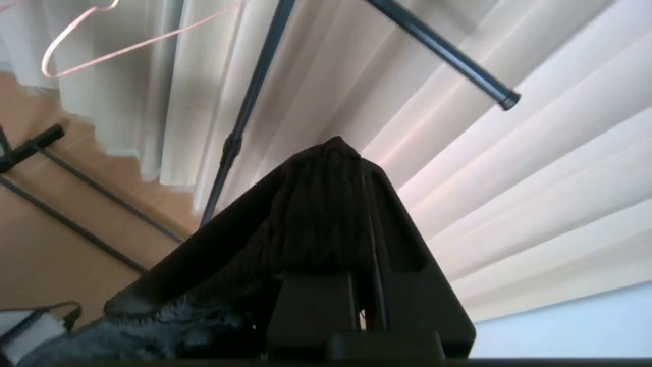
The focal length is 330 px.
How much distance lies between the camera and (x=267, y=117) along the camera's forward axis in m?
0.94

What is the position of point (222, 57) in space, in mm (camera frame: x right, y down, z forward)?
(-270, -336, 896)

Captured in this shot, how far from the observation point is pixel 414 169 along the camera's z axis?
829 mm

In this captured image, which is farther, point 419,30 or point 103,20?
point 103,20

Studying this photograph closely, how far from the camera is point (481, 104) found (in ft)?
2.14

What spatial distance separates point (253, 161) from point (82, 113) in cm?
84.3

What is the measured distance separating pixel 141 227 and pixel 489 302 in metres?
1.29

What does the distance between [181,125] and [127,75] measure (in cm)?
24.1

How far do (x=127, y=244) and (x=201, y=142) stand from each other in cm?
47.5

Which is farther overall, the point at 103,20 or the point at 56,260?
the point at 56,260

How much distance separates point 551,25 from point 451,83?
0.604 feet

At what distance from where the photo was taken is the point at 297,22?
28.82 inches

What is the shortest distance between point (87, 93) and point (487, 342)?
1.72 m

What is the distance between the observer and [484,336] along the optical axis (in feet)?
3.77

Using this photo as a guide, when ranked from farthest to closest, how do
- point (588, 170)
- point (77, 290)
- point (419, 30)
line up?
point (77, 290) → point (588, 170) → point (419, 30)

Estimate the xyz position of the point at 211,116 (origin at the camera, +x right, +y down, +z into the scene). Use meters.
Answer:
(-0.360, -0.212, 1.077)

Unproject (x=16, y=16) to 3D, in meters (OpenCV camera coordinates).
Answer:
(-1.032, -0.557, 1.119)

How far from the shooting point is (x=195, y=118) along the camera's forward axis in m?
1.07

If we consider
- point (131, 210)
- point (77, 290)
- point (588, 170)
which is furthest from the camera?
point (131, 210)

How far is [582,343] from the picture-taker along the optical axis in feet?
2.77

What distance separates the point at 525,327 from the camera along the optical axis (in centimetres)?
102.0

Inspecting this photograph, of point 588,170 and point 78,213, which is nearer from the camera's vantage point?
point 588,170

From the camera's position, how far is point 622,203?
67.4 cm
